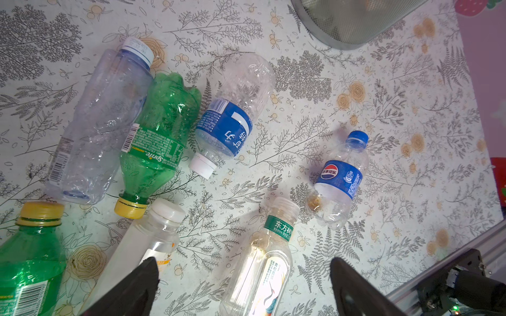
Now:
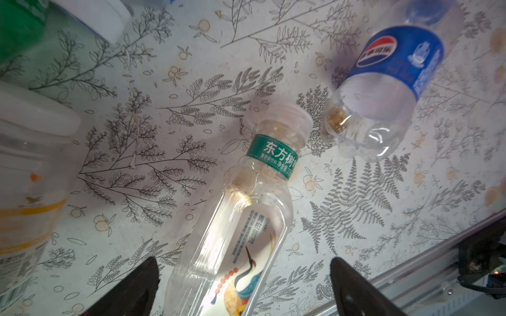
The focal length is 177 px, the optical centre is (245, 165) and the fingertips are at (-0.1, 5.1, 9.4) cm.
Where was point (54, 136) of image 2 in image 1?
[178, 223]
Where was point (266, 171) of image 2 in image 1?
[276, 237]
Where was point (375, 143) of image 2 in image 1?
[332, 221]
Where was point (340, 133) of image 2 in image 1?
[315, 213]
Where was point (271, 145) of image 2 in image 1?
[279, 223]
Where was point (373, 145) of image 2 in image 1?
[332, 222]
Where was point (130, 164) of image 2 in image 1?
[198, 232]
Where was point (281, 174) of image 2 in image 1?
[284, 238]
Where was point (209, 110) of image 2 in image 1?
[242, 200]
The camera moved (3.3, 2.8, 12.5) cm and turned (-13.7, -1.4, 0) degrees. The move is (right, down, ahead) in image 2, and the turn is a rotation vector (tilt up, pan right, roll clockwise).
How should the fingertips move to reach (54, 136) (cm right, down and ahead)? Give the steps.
Same point in image 1: (178, 223)
Lens distortion: small
Without the rotation = (178, 223) rotated by (13.7, 1.4, 0) degrees = (186, 178)
Disparity in x = 186 - 54 = 132 px
Pixels from centre = 186 - 245 = -59 px
Depth = (focal length · move right - pixels from centre · move ahead) / disparity = (177 · 3.3 - (-59) · 12.5) / 132 = (584.1 - (-737.5)) / 132 = 1321.6 / 132 = 10.0 cm
Right of the camera = (x - centre x) · depth / focal length = (54 - 245) · 10.0 / 177 = -10.8 cm
Down from the camera = (y - centre y) · depth / focal length = (136 - 165) · 10.0 / 177 = -1.6 cm
From the fingertips = (right, down, depth) - fingertips = (-10.8, -1.6, 10.0) - (-0.1, 5.1, 9.4) = (-10.7, -6.7, 0.6) cm
Between the fingers? no
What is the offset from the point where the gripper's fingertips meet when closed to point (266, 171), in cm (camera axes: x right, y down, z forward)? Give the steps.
Same point in image 1: (276, 237)
Lens distortion: small, but non-square pixels can throw off triangulation
Depth by eye ≈ 12.5 cm
Right of the camera = (x - centre x) · depth / focal length = (266 - 245) · 12.5 / 177 = 1.5 cm
Down from the camera = (y - centre y) · depth / focal length = (171 - 165) · 12.5 / 177 = 0.4 cm
From the fingertips = (right, down, depth) - fingertips = (1.5, 0.4, 12.5) - (-0.1, 5.1, 9.4) = (1.6, -4.7, 3.1) cm
Between the fingers? no
